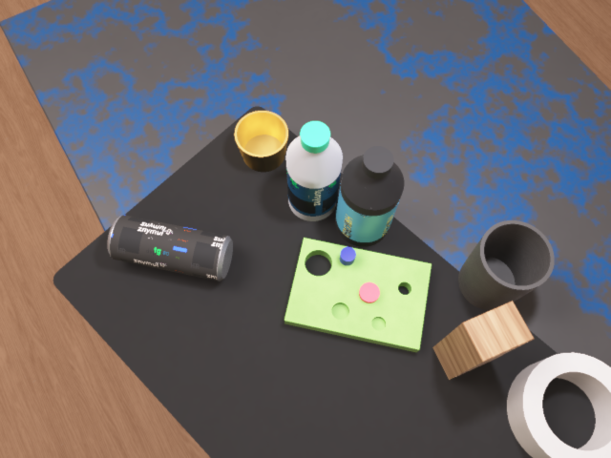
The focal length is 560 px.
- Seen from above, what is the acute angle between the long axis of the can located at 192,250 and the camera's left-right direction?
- about 12°
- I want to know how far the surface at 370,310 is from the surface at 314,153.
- about 7.6 inches
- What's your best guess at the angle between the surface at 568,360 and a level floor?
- about 0°
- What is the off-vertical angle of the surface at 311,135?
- about 90°
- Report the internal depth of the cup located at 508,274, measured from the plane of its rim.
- about 3.7 inches
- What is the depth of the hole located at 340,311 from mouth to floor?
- about 0.3 inches
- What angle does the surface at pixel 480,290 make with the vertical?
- about 2°
